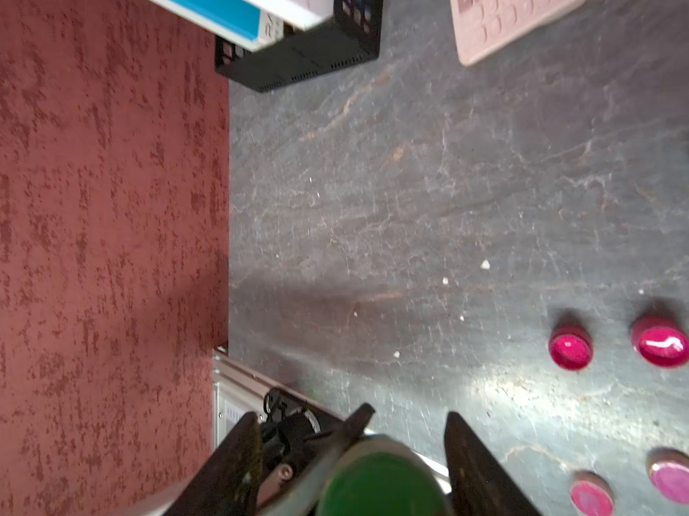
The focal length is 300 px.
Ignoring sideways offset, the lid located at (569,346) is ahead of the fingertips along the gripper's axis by 14.5 centimeters.
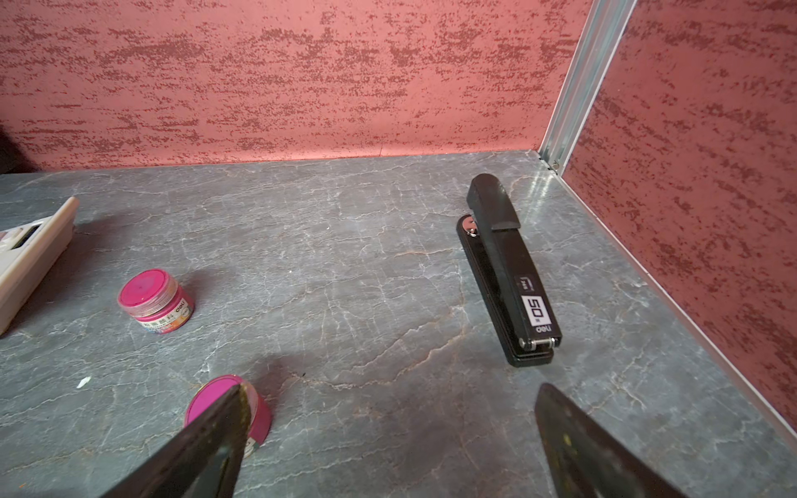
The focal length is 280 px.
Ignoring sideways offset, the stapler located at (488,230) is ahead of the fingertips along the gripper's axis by 14.7 centimeters.
